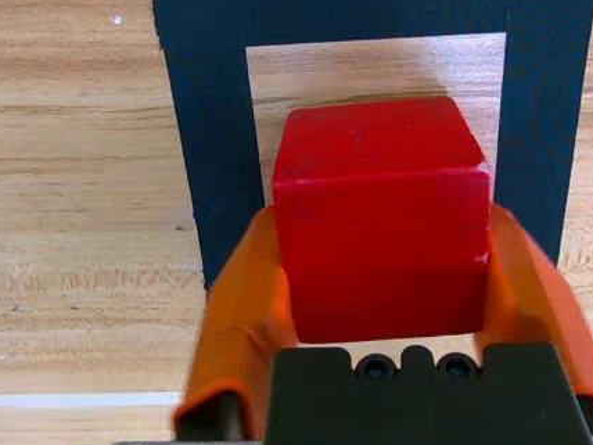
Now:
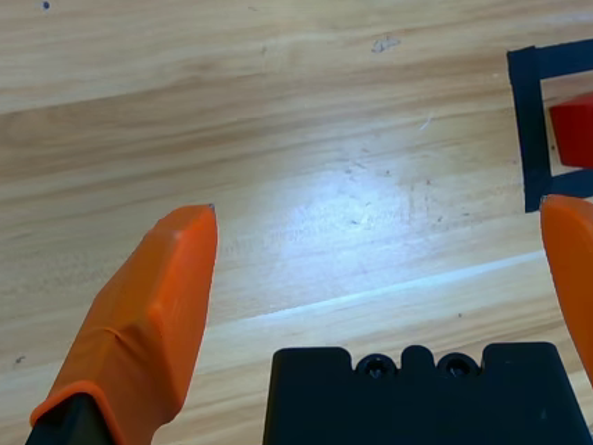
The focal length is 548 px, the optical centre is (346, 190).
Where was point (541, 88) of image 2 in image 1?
[247, 67]
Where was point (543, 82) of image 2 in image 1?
[256, 55]
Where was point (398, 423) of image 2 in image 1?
on the gripper
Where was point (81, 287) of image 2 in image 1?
out of view
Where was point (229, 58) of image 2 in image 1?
out of view
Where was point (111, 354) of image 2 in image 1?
on the gripper
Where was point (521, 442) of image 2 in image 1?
on the gripper
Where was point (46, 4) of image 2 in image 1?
out of view
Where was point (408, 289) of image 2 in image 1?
out of view
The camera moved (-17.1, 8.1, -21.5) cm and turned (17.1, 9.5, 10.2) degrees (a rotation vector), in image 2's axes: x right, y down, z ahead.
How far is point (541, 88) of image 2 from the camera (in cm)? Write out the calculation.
Same point in image 1: (247, 67)
Lens distortion: small
Corrected for the turn = (247, 67) rotated by (-17.1, -9.5, -10.2) degrees = (145, 259)
Parallax in x = 145 - 541 = -396 px
Pixels from centre = 145 - 346 = -201 px
Depth = (focal length × move right - pixels from centre × move ahead) / parallax = (548 × (-17.1) - (-201) × (-21.5)) / (-396) = (-9370.8 - 4321.5) / (-396) = -13692.3 / (-396) = 34.6 cm
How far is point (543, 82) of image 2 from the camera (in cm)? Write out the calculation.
Same point in image 1: (256, 55)
Lens distortion: small
Corrected for the turn = (256, 55) rotated by (-17.1, -9.5, -10.2) degrees = (154, 245)
Parallax in x = 154 - 543 = -389 px
Pixels from centre = 154 - 346 = -192 px
Depth = (focal length × move right - pixels from centre × move ahead) / parallax = (548 × (-17.1) - (-192) × (-21.5)) / (-389) = (-9370.8 - 4128) / (-389) = -13498.8 / (-389) = 34.7 cm
